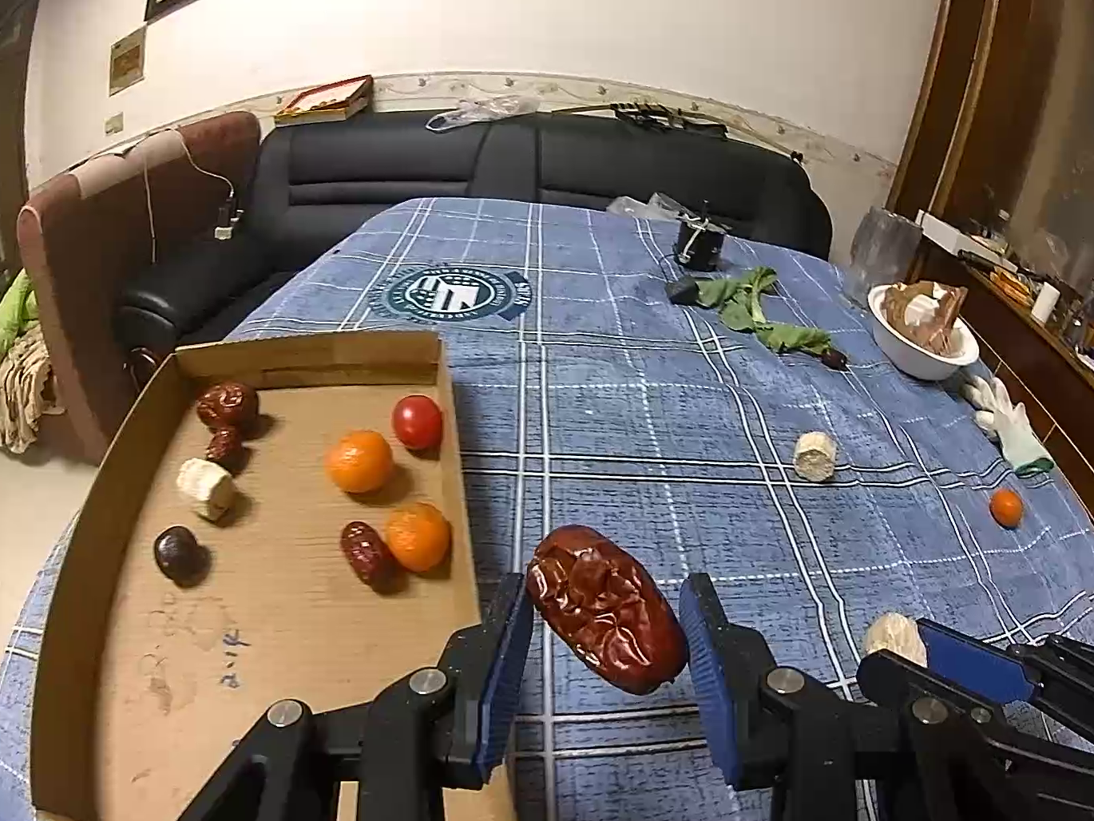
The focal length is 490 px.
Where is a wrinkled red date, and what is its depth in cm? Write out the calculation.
Pixel: (606, 620)
Endpoints: (569, 646), (647, 573)
Size in the image = sqrt((647 - 569)^2 + (646 - 573)^2) = 107 px
Physical size ≈ 2.4 cm
Depth = focal length * physical size / size in the image = 490 * 2.4 / 107 = 11.0 cm
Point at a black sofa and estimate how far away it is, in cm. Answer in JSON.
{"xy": [530, 169], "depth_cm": 117.4}
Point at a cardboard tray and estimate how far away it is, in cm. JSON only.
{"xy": [291, 640], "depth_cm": 16.7}
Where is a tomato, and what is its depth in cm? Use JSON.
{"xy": [416, 421], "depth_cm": 25.5}
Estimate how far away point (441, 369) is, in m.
0.295
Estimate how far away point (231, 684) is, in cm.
14.3
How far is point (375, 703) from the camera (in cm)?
7.1
